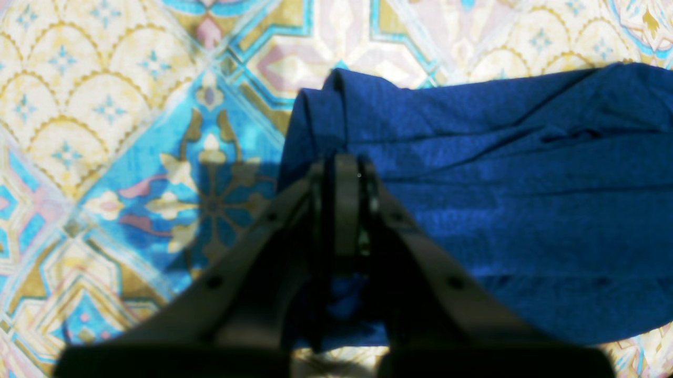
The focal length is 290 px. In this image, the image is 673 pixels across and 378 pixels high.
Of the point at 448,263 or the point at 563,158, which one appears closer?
the point at 448,263

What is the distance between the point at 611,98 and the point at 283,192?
6.65 inches

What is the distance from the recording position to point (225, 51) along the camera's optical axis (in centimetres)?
12.9

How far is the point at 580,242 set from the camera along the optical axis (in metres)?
0.149

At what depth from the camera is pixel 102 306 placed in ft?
0.461

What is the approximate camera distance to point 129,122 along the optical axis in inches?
5.09

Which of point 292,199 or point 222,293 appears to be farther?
point 292,199

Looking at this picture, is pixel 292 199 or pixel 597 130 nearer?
pixel 292 199

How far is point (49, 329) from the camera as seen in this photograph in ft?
0.458

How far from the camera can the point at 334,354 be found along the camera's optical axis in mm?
159

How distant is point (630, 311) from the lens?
15.6 centimetres

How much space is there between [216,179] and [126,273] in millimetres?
65

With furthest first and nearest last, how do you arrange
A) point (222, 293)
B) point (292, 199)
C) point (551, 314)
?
1. point (551, 314)
2. point (292, 199)
3. point (222, 293)

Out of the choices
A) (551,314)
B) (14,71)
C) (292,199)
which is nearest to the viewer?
(292,199)

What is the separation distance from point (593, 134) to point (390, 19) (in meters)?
0.118

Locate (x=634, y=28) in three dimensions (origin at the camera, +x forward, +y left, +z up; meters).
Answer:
(0.149, -0.157, 0.088)

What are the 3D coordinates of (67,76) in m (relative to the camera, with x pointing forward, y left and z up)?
(0.124, 0.121, 0.051)

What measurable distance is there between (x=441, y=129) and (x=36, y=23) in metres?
0.183

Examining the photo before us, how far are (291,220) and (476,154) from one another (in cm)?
9.7

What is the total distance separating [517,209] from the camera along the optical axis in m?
0.142

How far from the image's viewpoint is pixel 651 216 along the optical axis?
15.4cm

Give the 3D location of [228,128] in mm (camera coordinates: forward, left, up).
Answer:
(134, 53, 30)

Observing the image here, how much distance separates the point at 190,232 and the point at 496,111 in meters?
0.161
